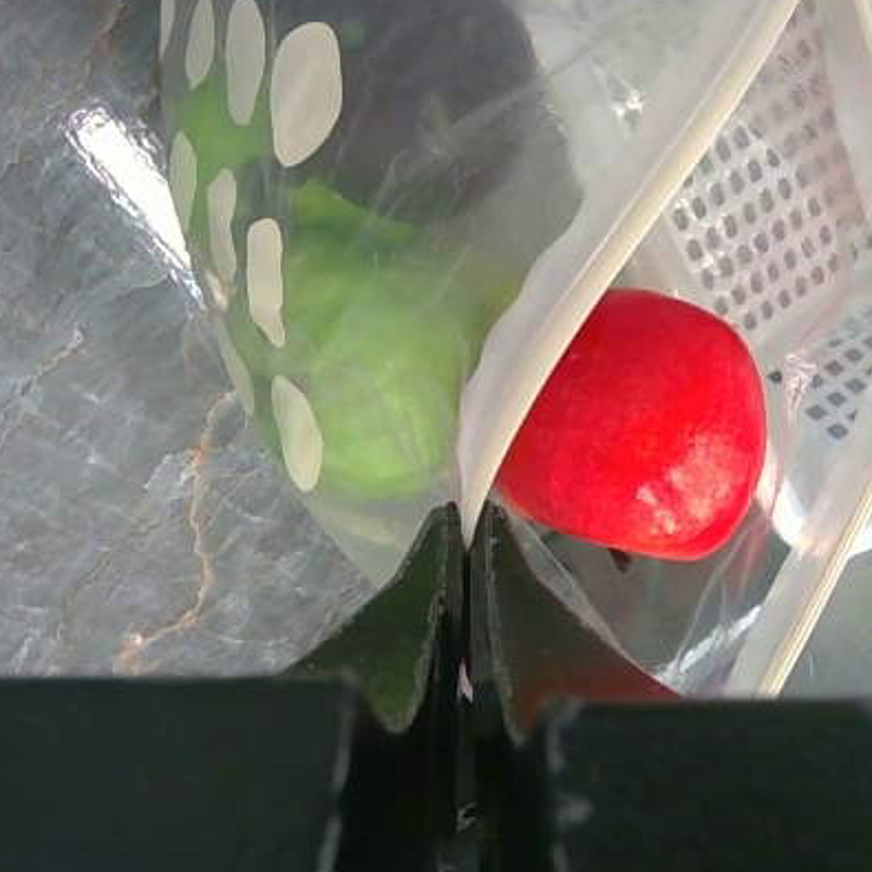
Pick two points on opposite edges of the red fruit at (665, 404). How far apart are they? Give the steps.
Physical span: about 6.3 cm
Edges: (597, 541), (711, 314)
Apparent span = sqrt((711 - 597)^2 + (541 - 314)^2) = 254 px
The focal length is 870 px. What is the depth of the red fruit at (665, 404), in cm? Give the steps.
Distance from the camera = focal length * physical span / apparent span = 870 * 6.3 / 254 = 21.6 cm
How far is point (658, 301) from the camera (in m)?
0.214
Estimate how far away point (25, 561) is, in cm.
36.0
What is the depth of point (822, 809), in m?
0.031
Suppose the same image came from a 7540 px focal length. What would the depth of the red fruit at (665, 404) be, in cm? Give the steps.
Distance from the camera = focal length * physical span / apparent span = 7540 * 6.3 / 254 = 187.0 cm
